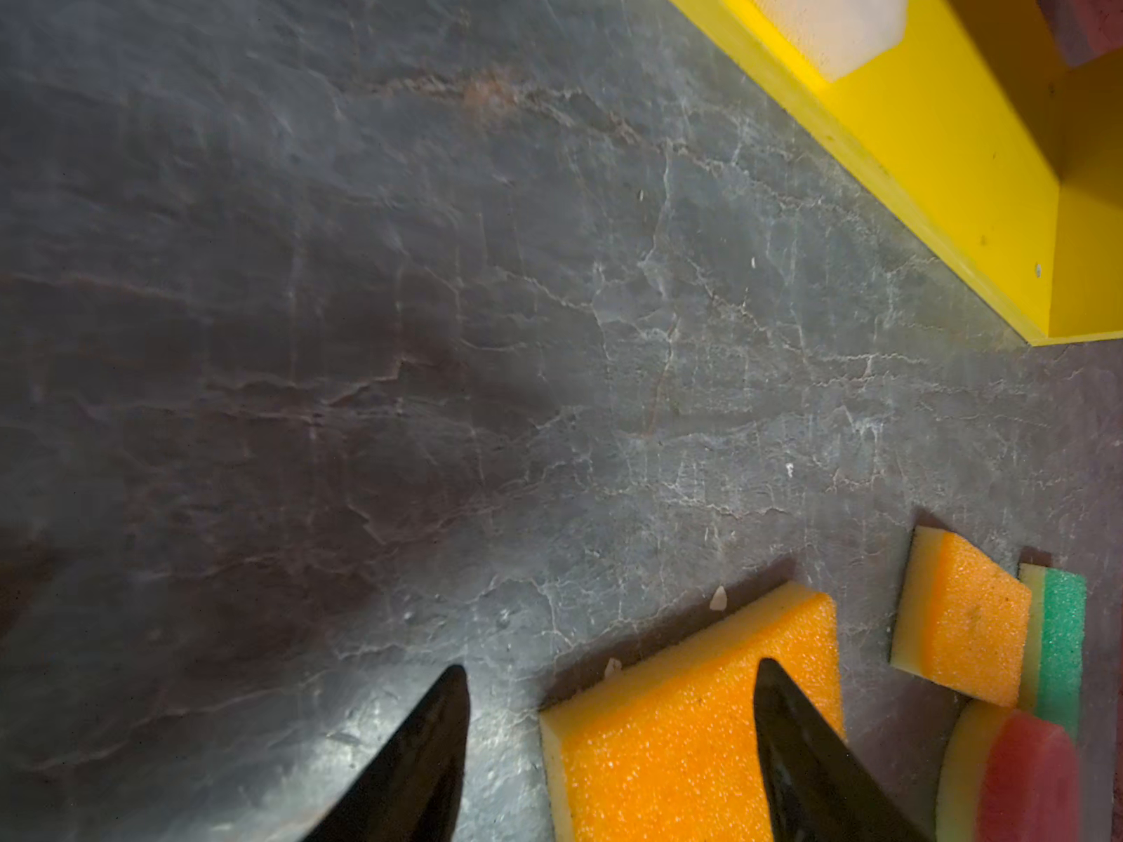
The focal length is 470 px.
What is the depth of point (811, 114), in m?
0.197
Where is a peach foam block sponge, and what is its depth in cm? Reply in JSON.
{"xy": [961, 633], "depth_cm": 23.9}
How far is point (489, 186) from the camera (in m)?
0.129
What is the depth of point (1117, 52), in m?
0.332
